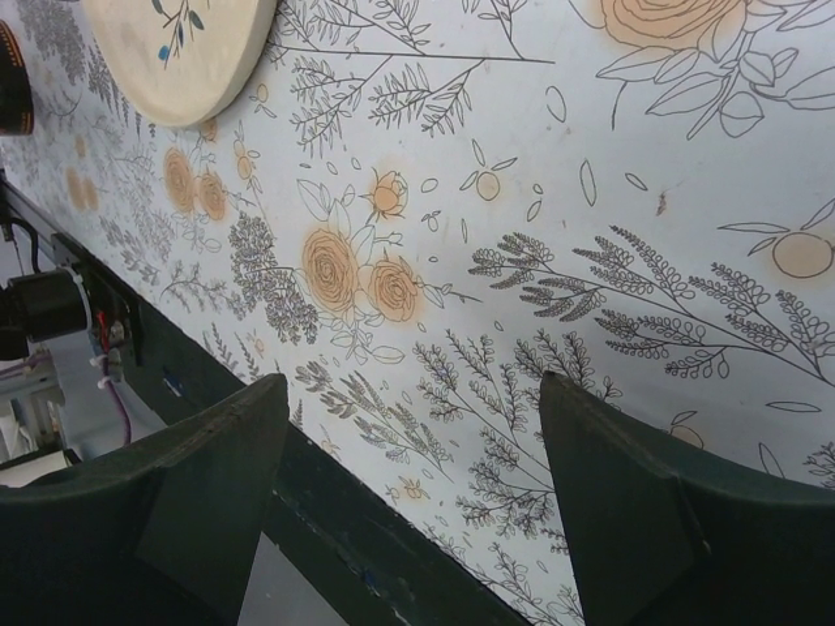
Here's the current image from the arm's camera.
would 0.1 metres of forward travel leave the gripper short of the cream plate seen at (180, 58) Yes
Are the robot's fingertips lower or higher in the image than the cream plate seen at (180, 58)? Lower
